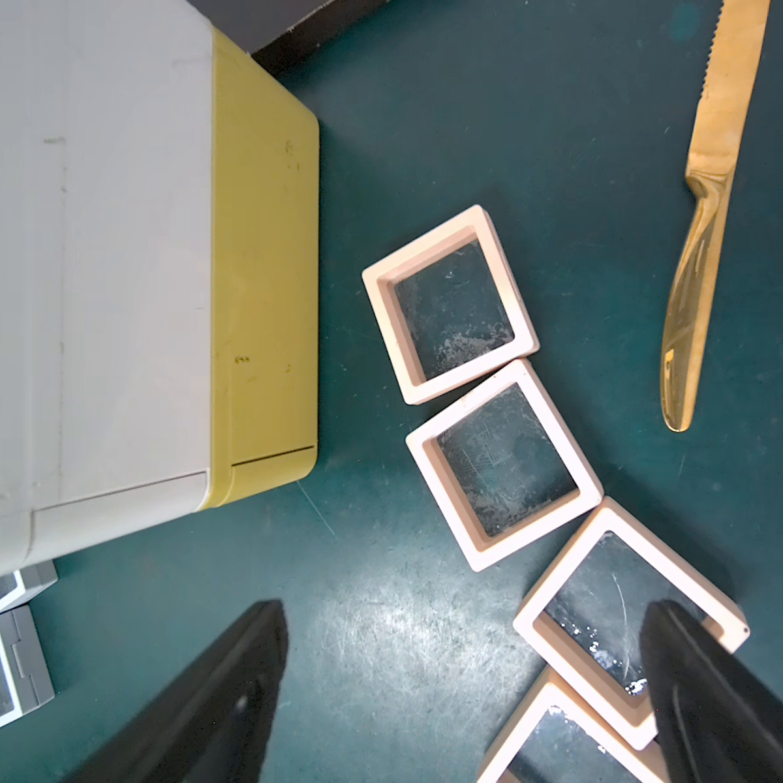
Vertically, in the tool's frame, how far is it from the tool tip's line to the gold-coloured utensil?
1: down by 5.1 cm
2: up by 5.1 cm
2: up by 5.1 cm
Should the end effector go left or right so it's aligned with the gold-coloured utensil?
1: left
2: right
2: right
Would moving the gripper 5.8 cm in its pointing direction leave it still before the gold-coloured utensil?
1: Yes
2: No
1: Yes
